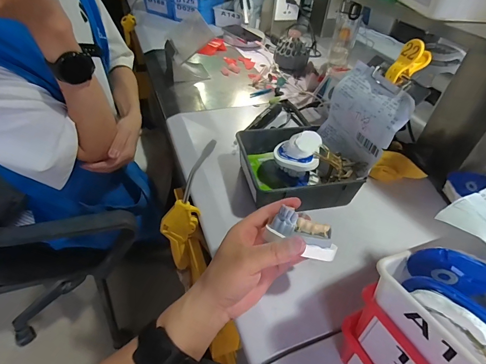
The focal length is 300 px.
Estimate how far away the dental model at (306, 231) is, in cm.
31.9
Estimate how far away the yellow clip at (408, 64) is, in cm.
41.1
